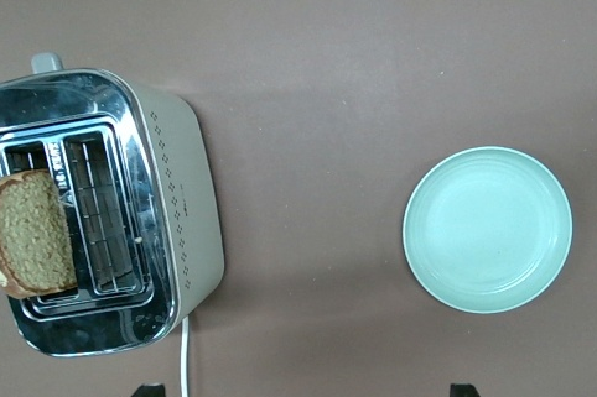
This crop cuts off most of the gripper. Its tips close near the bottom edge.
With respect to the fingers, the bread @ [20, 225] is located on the left.
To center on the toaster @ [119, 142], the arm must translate left.
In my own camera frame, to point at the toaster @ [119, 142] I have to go up.
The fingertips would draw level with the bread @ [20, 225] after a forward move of 228 mm.
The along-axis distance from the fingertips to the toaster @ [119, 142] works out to 247 mm.
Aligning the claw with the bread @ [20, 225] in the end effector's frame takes 251 mm left and 32 mm up.
